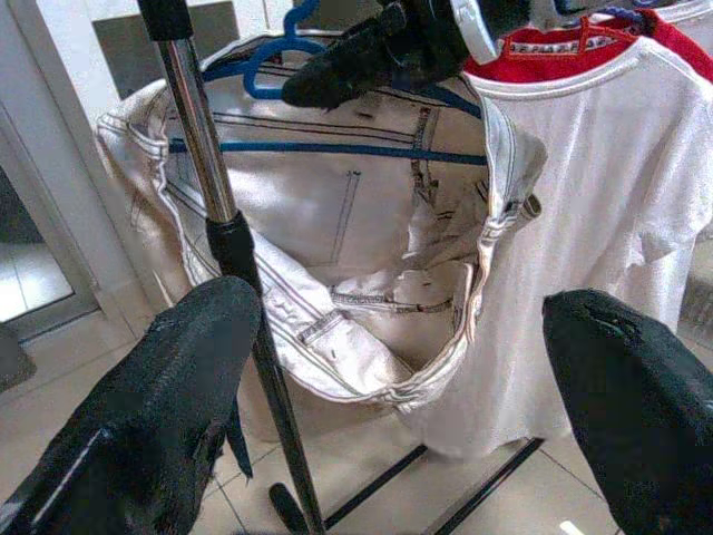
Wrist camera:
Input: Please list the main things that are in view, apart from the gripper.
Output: In view are a pale garment with dark stitching, a blue hanger, a white shirt, a red garment, a metal and black stand, and a tiled floor.
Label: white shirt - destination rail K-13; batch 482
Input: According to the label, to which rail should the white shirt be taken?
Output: The white shirt should be taken to rail K-13.
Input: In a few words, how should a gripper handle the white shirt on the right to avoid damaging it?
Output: Pinch the fabric gently without pulling.
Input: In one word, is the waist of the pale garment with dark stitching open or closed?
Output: Open
Input: Along the viewing direction, how far away is the white T-shirt seen at (602,223), in inches? Roughly is fine.
Output: The white T-shirt seen at (602,223) sits about 20 inches away.
